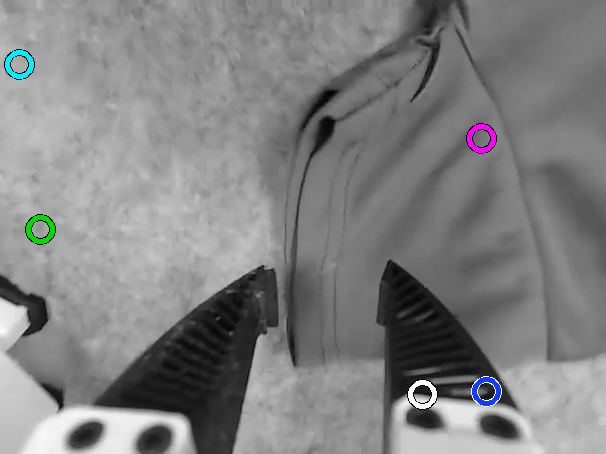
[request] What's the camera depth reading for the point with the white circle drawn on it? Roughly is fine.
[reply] 8 cm
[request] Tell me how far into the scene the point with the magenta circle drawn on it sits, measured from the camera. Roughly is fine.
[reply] 15 cm
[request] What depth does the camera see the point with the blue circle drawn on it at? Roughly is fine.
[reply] 8 cm
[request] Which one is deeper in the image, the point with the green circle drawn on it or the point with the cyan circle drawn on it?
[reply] The point with the green circle drawn on it
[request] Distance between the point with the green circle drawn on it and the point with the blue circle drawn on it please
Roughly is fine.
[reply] 16 cm
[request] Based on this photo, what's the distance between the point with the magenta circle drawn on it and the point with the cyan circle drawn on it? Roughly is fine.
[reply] 16 cm
